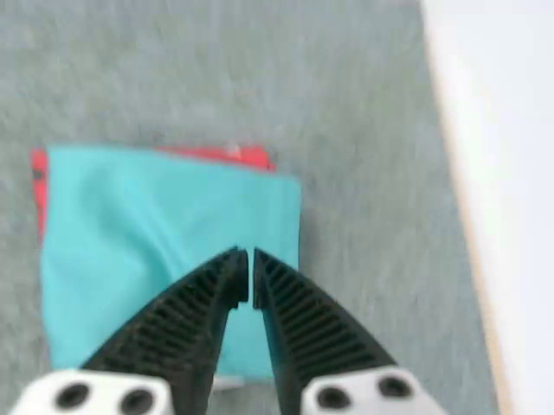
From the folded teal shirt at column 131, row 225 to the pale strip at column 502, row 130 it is 34.2 centimetres.
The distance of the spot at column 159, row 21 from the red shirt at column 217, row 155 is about 13.1 centimetres.
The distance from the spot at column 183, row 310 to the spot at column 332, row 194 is 26.6 centimetres.
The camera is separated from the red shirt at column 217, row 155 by 29.9 centimetres.
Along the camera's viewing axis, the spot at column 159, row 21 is 33.0 centimetres out.
